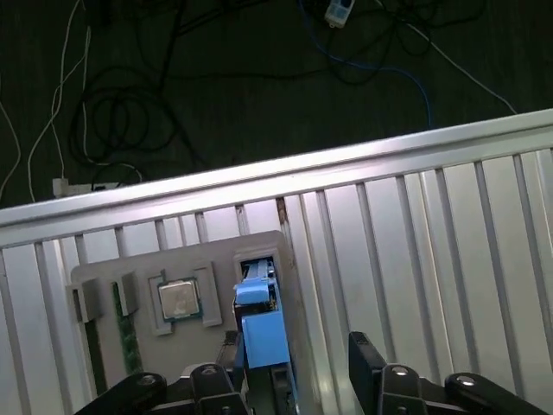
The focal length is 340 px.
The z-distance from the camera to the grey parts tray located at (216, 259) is 32.5 centimetres.
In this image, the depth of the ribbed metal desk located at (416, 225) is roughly 33.7 centimetres.
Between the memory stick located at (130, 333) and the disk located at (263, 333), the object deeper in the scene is the memory stick.
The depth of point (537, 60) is 119.6 centimetres.
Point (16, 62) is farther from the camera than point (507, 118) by 83.4 centimetres.
